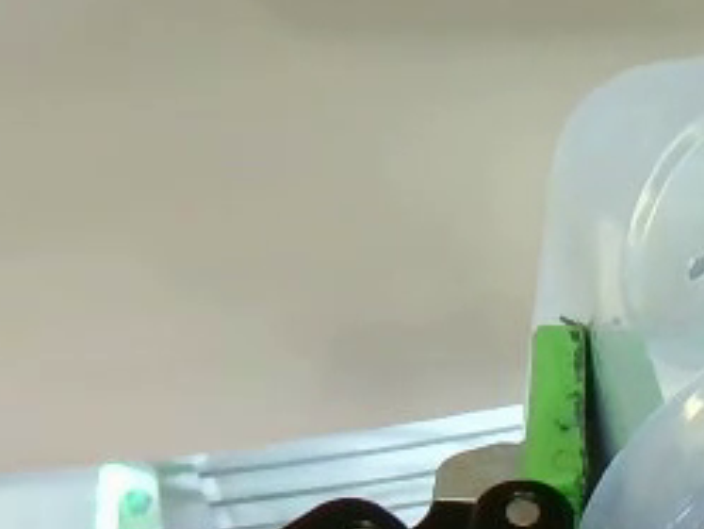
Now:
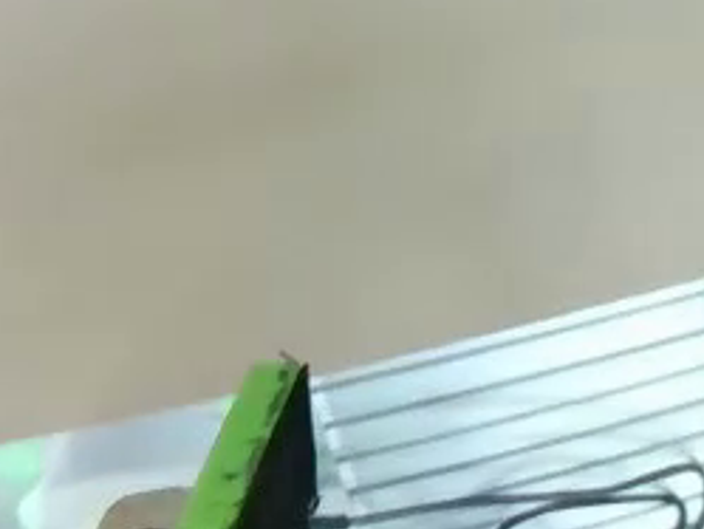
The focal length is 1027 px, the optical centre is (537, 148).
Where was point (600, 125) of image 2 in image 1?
[474, 252]
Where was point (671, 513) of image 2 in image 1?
out of view
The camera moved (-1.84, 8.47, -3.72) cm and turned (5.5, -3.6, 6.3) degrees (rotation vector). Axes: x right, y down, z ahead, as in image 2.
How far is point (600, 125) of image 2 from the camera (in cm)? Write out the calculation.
Same point in image 1: (474, 252)
Lens distortion: small
Corrected for the turn = (474, 252) rotated by (-5.5, 3.6, -6.3) degrees = (555, 355)
Shift in y = 355 − 125 = 230 px
Pixels from centre = 355 − 148 = 207 px
Depth = (focal length × move down − pixels from centre × move ahead) / shift = (1027 × 8.47 − 207 × (-3.72)) / 230 = (8698.69 − (-770.04)) / 230 = 9468.73 / 230 = 41.2 cm
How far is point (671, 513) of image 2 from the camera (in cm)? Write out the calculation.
Same point in image 1: out of view, so can't triangulate
Depth ≈ 71.7 cm
